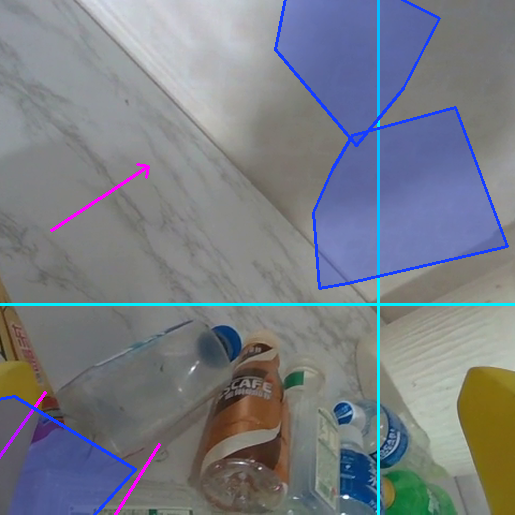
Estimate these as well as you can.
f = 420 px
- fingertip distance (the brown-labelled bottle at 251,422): 19.8cm
